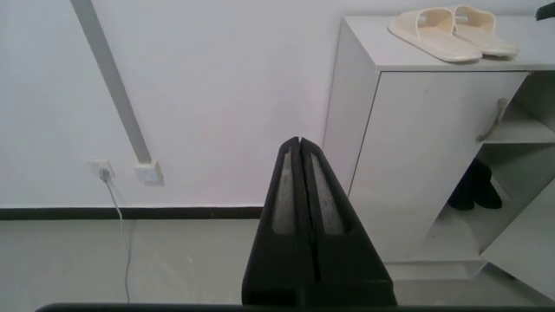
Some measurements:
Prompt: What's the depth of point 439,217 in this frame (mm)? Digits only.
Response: 856

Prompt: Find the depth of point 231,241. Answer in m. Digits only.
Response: 0.922

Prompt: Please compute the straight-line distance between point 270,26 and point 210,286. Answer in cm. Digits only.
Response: 72.6

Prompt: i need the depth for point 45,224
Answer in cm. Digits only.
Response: 94.4

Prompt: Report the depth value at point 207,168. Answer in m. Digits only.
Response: 0.828

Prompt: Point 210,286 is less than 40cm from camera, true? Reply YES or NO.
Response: NO.

